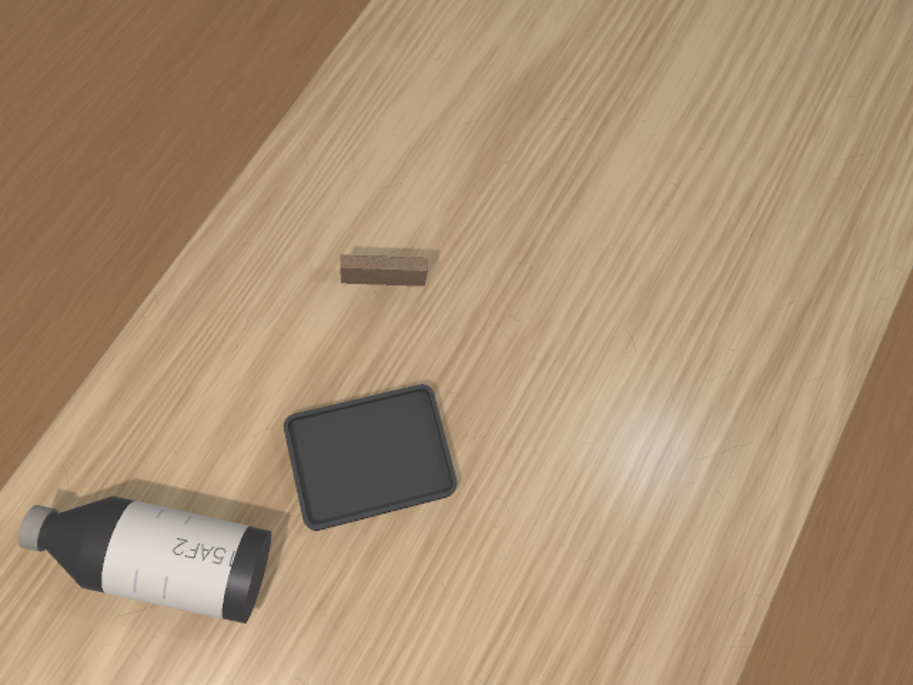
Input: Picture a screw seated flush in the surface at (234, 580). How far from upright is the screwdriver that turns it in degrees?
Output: 9°.
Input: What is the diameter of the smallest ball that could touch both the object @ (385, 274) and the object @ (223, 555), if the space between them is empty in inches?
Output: 8.1in.
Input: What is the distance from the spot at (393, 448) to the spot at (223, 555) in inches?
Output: 6.0in.
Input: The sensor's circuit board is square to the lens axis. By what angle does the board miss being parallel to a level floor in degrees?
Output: 17°.
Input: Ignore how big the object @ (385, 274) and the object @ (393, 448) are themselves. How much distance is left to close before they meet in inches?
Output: 3.4in.
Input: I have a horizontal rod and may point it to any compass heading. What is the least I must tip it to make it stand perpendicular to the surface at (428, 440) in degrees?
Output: 90°.
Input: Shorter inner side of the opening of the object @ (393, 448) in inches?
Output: 3.3in.
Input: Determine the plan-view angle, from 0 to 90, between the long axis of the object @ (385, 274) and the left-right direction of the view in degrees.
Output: 0°.
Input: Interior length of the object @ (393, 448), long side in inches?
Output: 4.4in.
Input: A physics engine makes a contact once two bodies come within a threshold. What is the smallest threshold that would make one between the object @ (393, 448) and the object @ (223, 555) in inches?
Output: 1.0in.
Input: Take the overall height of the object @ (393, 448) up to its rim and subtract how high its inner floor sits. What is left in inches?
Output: 0.4in.
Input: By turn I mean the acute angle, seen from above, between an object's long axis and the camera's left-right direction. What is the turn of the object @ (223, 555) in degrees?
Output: 12°.
